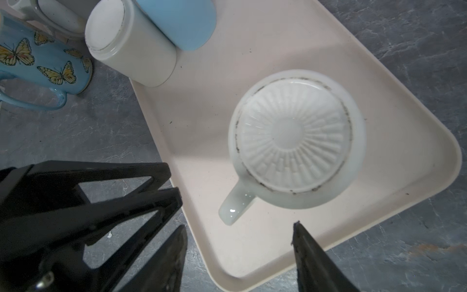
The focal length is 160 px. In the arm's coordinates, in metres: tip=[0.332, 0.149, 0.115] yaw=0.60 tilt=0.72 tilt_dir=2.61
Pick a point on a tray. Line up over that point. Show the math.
Tray: at (270, 37)
Spot straight below the gripper: (268, 205)
Gap right in the picture ≈ 0.009 m
Gap up in the picture ≈ 0.197 m
Picture right, in the arm's axes = (cos(yaw), sin(yaw)) = (cos(0.60), sin(0.60)) = (0.825, 0.565)
Picture up, in the arm's axes = (-sin(yaw), cos(yaw)) = (-0.565, 0.825)
Move = gap right × picture right + gap up × picture up = 0.009 × (0.825, 0.565) + 0.197 × (-0.565, 0.825) = (-0.104, 0.168) m
Goal = tip + move = (0.332, 0.149) + (-0.104, 0.168) = (0.228, 0.317) m
Length of the move = √((-0.104)² + 0.168²) = 0.198 m
Lined up to begin with (within 0.02 m)? 0.198 ≥ 0.02, so no
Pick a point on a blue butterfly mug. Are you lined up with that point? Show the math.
Blue butterfly mug: at (42, 66)
Spot straight below the gripper: (268, 205)
Gap right in the picture ≈ -0.357 m
Gap up in the picture ≈ 0.195 m
Picture right, in the arm's axes = (cos(yaw), sin(yaw)) = (cos(0.60), sin(0.60)) = (0.825, 0.565)
Picture up, in the arm's axes = (-sin(yaw), cos(yaw)) = (-0.565, 0.825)
Move = gap right × picture right + gap up × picture up = -0.357 × (0.825, 0.565) + 0.195 × (-0.565, 0.825) = (-0.405, -0.041) m
Goal = tip + move = (0.332, 0.149) + (-0.405, -0.041) = (-0.073, 0.108) m
Length of the move = √((-0.405)² + (-0.041)²) = 0.407 m
Lined up (within 0.02 m)? 0.407 ≥ 0.02, so no
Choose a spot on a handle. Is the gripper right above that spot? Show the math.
Handle: at (60, 93)
Spot straight below the gripper: (268, 205)
Gap right in the picture ≈ -0.390 m
Gap up in the picture ≈ 0.172 m
Picture right, in the arm's axes = (cos(yaw), sin(yaw)) = (cos(0.60), sin(0.60)) = (0.825, 0.565)
Picture up, in the arm's axes = (-sin(yaw), cos(yaw)) = (-0.565, 0.825)
Move = gap right × picture right + gap up × picture up = -0.390 × (0.825, 0.565) + 0.172 × (-0.565, 0.825) = (-0.419, -0.078) m
Goal = tip + move = (0.332, 0.149) + (-0.419, -0.078) = (-0.087, 0.071) m
Length of the move = √((-0.419)² + (-0.078)²) = 0.426 m
Lined up (within 0.02 m)? 0.426 ≥ 0.02, so no
